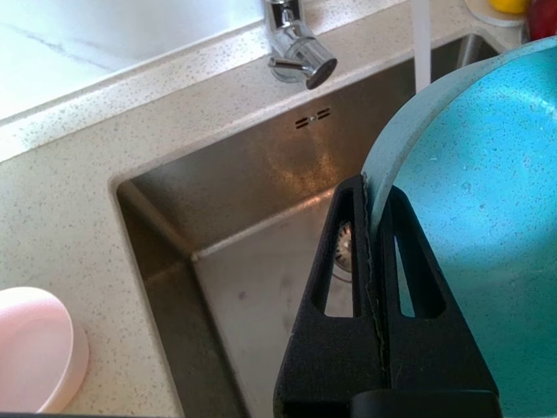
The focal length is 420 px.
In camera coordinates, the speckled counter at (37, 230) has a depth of 46.3 cm.
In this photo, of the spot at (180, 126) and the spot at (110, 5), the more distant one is the spot at (180, 126).
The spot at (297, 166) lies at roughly 58.6 cm from the camera.
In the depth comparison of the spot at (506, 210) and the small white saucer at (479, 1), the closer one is the spot at (506, 210).
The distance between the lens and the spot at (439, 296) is 8.8 cm.
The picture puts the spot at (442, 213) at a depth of 16.3 cm.
